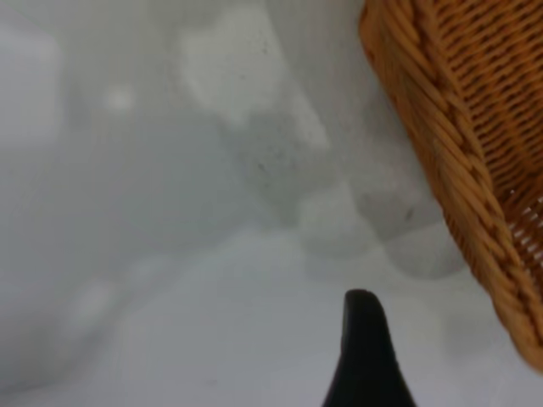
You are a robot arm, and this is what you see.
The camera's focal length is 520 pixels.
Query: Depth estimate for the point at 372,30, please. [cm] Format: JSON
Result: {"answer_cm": 23}
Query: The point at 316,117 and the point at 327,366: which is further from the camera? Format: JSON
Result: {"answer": "point at 316,117"}
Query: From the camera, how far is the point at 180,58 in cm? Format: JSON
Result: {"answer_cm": 23}
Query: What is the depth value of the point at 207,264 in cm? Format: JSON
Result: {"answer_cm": 26}
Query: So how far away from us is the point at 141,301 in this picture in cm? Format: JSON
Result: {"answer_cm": 25}
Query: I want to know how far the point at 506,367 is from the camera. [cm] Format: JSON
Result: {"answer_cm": 33}
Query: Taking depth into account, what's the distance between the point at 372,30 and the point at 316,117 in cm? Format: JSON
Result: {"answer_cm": 5}
